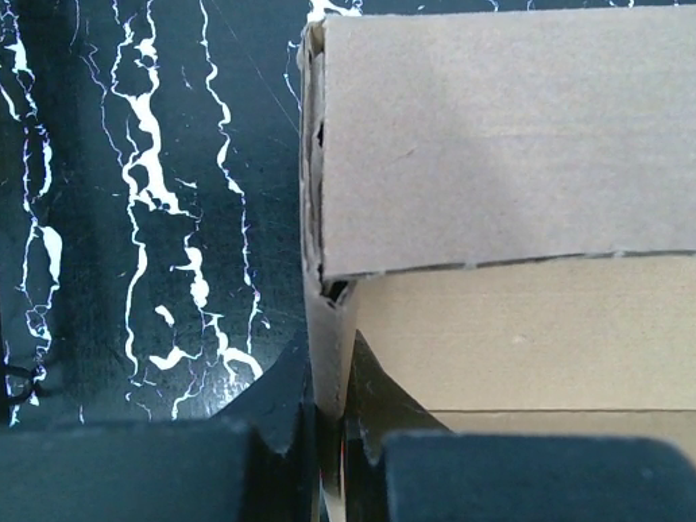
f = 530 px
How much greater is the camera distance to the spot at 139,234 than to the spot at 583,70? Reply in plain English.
by 0.162 m

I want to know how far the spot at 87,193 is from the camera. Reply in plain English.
Roughly 0.252 m.

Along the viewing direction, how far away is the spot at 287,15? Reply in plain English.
Depth: 0.259 m.

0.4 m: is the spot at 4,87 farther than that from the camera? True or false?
False.

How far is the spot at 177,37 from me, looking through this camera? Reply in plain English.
0.259 m from the camera.

